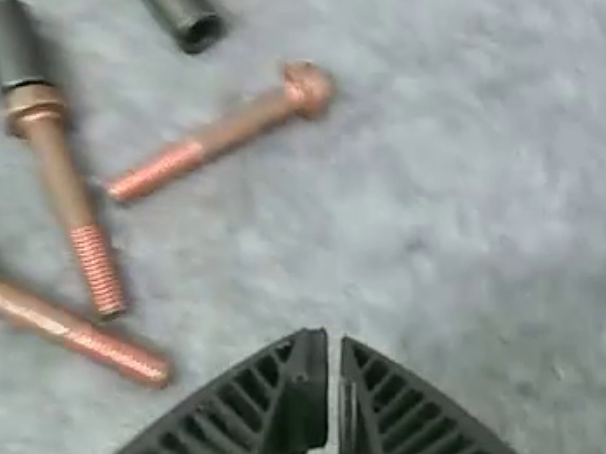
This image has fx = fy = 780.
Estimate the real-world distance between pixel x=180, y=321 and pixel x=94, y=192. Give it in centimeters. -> 5.0
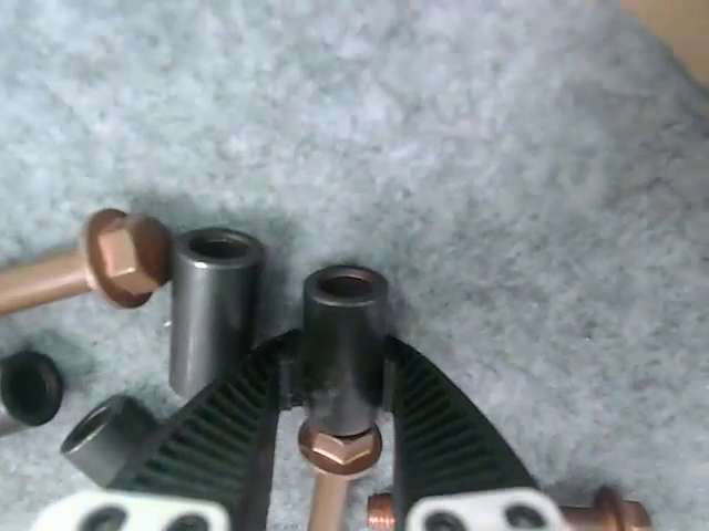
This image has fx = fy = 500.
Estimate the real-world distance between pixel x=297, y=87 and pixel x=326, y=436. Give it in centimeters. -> 7.5
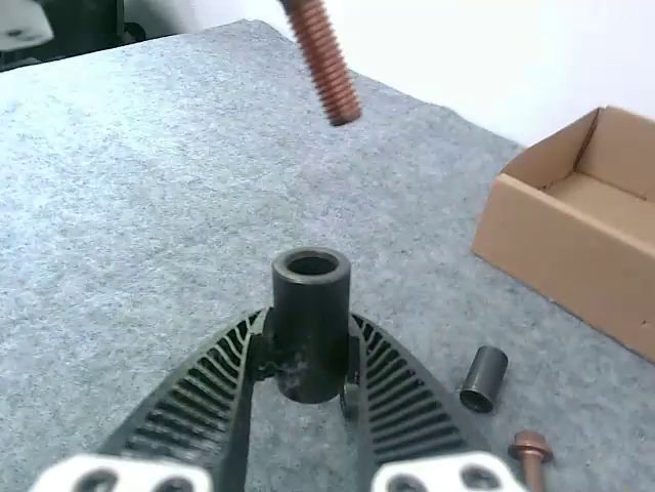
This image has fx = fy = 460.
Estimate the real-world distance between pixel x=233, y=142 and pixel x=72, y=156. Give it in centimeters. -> 13.9
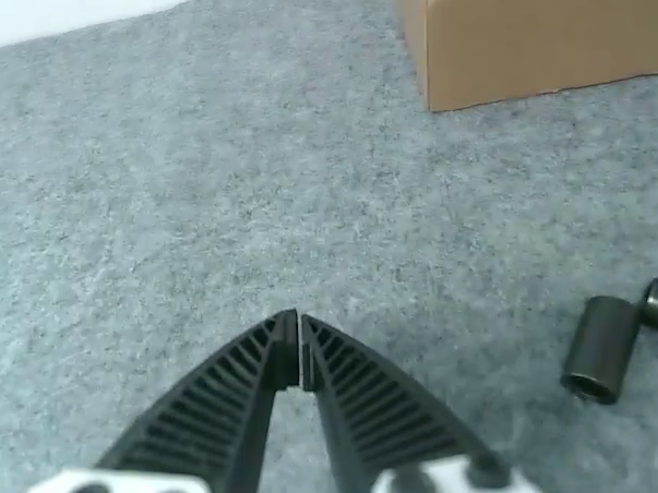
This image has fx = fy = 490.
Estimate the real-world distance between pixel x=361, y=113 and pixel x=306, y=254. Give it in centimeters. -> 10.0
